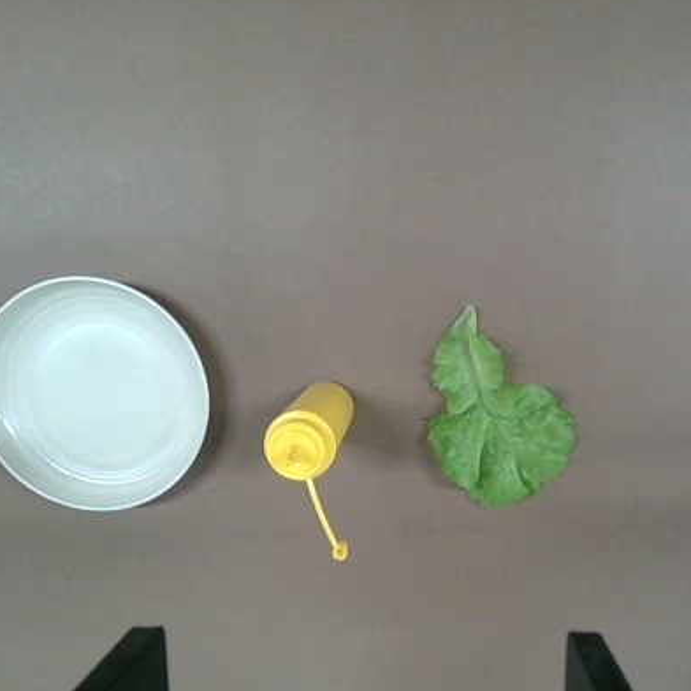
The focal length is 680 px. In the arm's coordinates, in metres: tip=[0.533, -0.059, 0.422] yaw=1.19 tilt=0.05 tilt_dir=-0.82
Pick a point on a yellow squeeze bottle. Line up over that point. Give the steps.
Yellow squeeze bottle: pixel (305, 433)
Where the gripper would land: (410, 390)
Gap right in the picture: about -0.064 m
Gap up in the picture: about -0.004 m
Picture right, in the arm's axes = (cos(yaw), sin(yaw)) = (cos(1.19), sin(1.19)) = (0.372, 0.928)
Picture up, in the arm's axes = (-sin(yaw), cos(yaw)) = (-0.928, 0.372)
Move = gap right * picture right + gap up * picture up = -0.064 * (0.372, 0.928) + (-0.004) * (-0.928, 0.372) = (-0.020, -0.061) m
New position = tip + move = (0.533, -0.059) + (-0.020, -0.061) = (0.513, -0.120) m
Distance to move = sqrt((-0.020)^2 + (-0.061)^2) = 0.064 m
Already lined up (within 0.02 m)? 0.064 >= 0.02, so no
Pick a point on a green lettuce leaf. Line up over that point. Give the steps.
Green lettuce leaf: pixel (501, 436)
Where the gripper would land: (410, 390)
Gap right in the picture: about 0.076 m
Gap up in the picture: about -0.037 m
Picture right, in the arm's axes = (cos(yaw), sin(yaw)) = (cos(1.19), sin(1.19)) = (0.372, 0.928)
Picture up, in the arm's axes = (-sin(yaw), cos(yaw)) = (-0.928, 0.372)
Move = gap right * picture right + gap up * picture up = 0.076 * (0.372, 0.928) + (-0.037) * (-0.928, 0.372) = (0.063, 0.057) m
New position = tip + move = (0.533, -0.059) + (0.063, 0.057) = (0.596, -0.002) m
Distance to move = sqrt(0.063^2 + 0.057^2) = 0.085 m
Already lined up (within 0.02 m)? 0.085 >= 0.02, so no
